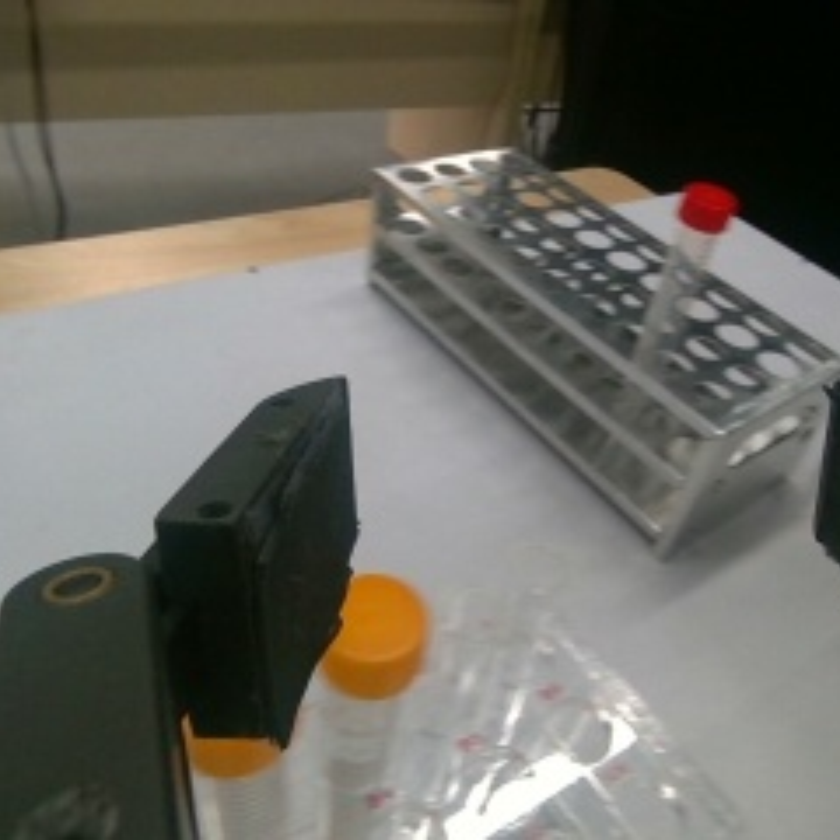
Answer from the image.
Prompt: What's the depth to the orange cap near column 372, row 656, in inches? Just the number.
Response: 5.2

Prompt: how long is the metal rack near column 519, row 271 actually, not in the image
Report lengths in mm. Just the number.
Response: 254

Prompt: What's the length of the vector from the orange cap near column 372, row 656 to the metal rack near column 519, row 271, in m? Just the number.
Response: 0.244

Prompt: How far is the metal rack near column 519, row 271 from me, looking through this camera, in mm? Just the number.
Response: 349

